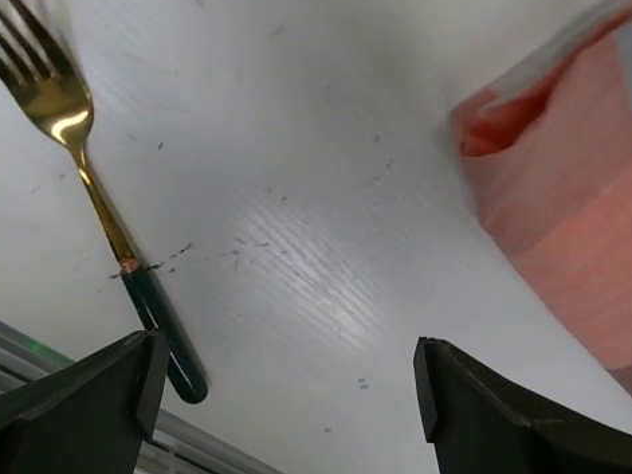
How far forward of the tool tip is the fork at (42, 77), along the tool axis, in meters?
0.079 meters.

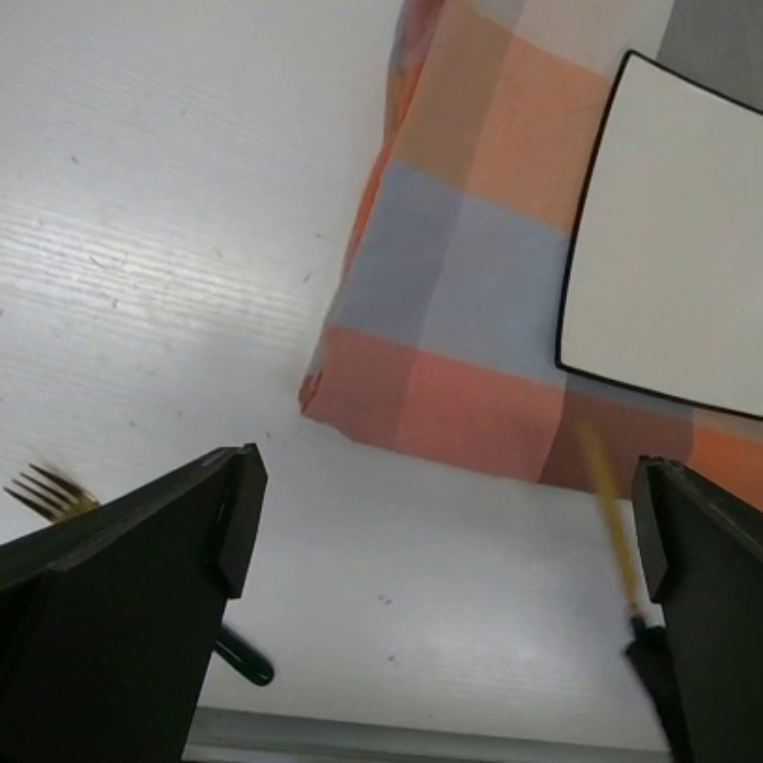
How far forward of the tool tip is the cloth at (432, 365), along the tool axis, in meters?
0.222 meters.

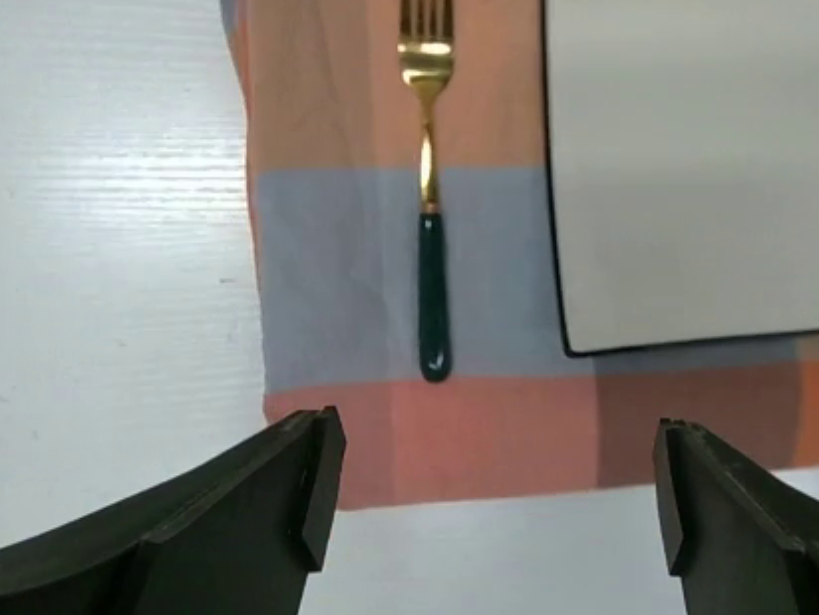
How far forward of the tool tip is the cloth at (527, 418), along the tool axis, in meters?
0.136 meters.

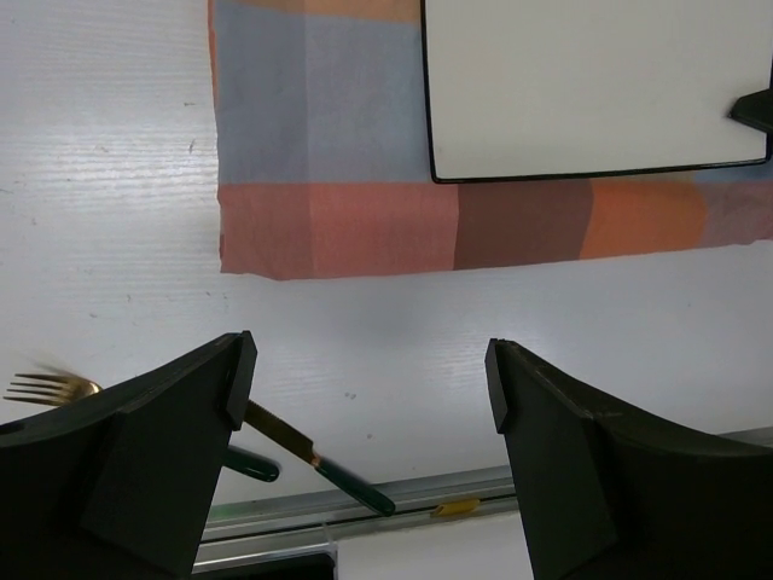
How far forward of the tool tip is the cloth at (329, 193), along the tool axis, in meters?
0.174 meters.

